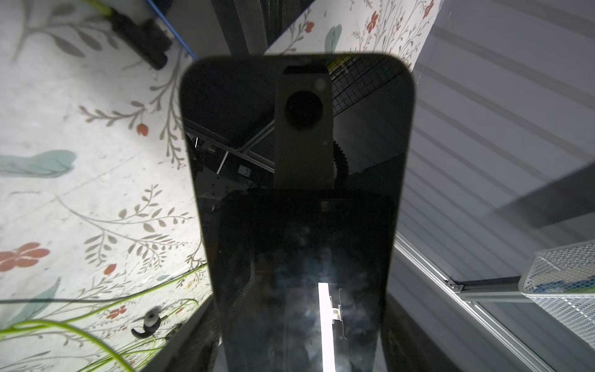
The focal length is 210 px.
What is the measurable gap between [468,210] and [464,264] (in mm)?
227

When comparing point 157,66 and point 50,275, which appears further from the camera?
point 50,275

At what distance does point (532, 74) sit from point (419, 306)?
0.676m

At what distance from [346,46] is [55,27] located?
17.4 centimetres

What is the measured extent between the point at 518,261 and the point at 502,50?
1.443 feet

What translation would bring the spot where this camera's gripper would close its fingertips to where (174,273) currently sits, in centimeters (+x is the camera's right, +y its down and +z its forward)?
(-11.8, 2.9, 10.6)

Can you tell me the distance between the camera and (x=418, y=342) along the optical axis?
2.65 inches

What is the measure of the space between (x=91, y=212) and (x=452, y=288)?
90.8 centimetres

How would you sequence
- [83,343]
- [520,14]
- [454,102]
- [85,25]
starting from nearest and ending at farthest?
1. [85,25]
2. [83,343]
3. [520,14]
4. [454,102]

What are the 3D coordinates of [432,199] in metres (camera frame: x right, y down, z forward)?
(0.358, 0.033, 0.552)

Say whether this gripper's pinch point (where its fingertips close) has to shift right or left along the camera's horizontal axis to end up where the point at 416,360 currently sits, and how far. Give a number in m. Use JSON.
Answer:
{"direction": "right", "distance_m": 0.037}

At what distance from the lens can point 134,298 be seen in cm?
17.8

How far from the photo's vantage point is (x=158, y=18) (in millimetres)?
80

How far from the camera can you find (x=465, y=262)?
0.602 meters

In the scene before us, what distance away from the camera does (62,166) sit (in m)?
0.086

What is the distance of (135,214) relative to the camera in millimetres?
127

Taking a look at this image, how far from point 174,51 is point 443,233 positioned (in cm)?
71.6

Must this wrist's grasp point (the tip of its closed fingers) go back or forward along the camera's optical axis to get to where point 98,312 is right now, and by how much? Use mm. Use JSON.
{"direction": "forward", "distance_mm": 61}

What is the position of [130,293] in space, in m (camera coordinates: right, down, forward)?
(-0.136, 0.082, 0.170)

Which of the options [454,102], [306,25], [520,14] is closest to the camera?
[306,25]

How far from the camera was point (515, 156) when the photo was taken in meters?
0.350

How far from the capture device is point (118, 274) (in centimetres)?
14.8

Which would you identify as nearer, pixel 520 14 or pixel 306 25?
pixel 306 25

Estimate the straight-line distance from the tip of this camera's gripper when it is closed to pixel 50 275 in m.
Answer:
0.134

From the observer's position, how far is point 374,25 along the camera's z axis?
0.188 metres

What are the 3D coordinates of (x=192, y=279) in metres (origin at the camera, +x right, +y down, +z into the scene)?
(-0.118, 0.099, 0.236)
